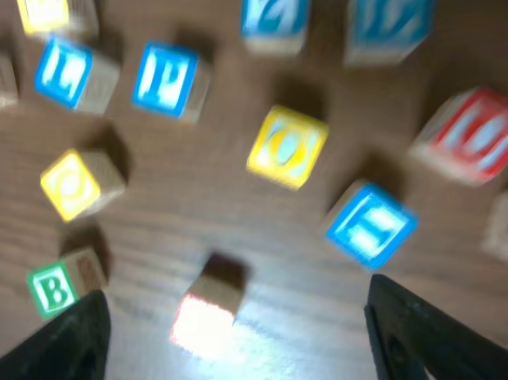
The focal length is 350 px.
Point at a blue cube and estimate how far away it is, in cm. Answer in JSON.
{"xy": [390, 18], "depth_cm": 15.4}
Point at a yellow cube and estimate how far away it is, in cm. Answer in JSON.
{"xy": [292, 134], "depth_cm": 16.8}
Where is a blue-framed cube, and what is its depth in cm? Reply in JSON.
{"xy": [369, 224], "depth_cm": 16.5}
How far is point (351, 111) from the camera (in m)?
0.190
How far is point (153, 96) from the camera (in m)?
0.182
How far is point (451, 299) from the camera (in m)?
0.189
